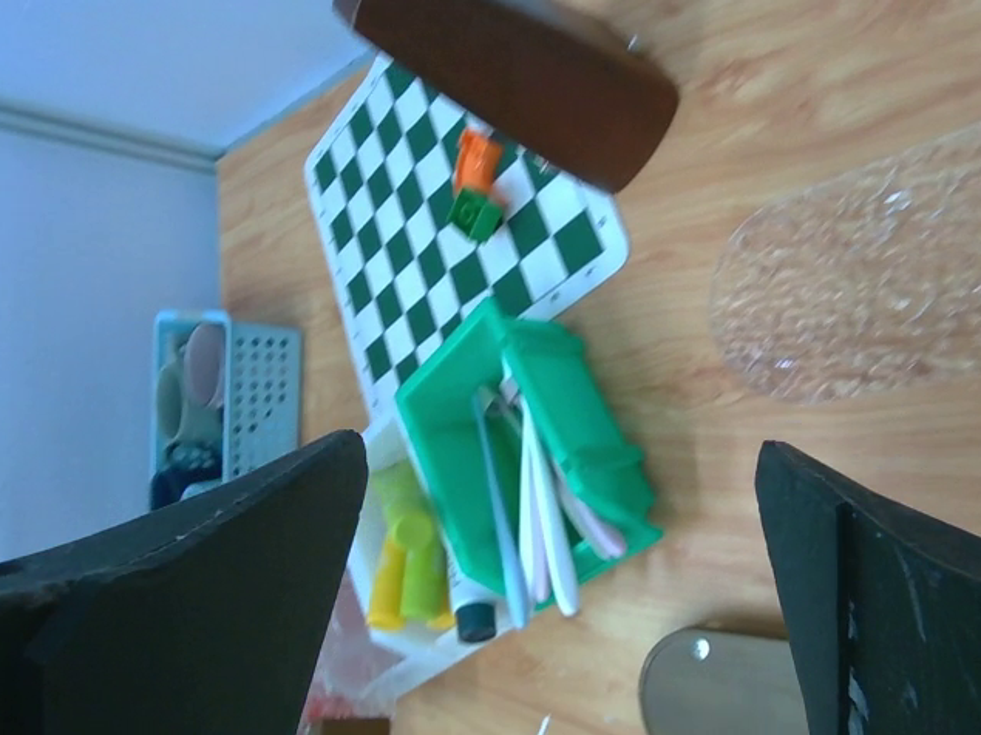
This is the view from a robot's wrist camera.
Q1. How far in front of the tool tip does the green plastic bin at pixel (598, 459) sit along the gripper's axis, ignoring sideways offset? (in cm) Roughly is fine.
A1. 13

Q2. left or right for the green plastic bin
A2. right

